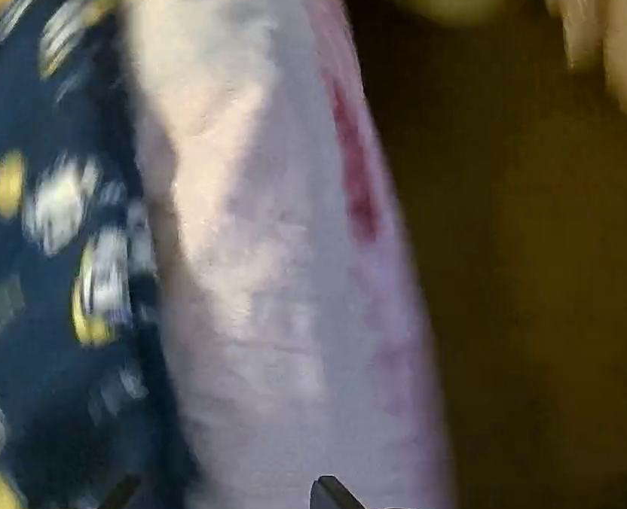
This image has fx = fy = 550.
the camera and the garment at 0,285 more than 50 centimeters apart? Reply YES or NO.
NO.
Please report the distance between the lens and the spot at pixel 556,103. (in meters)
Approximately 0.972 meters.
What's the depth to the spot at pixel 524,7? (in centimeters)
Approximately 107.8 centimeters.
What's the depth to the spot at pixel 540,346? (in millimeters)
Approximately 813 millimeters.
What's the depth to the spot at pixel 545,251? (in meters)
Approximately 0.869 meters.
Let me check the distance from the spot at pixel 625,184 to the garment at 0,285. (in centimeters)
Approximately 95.8 centimeters.
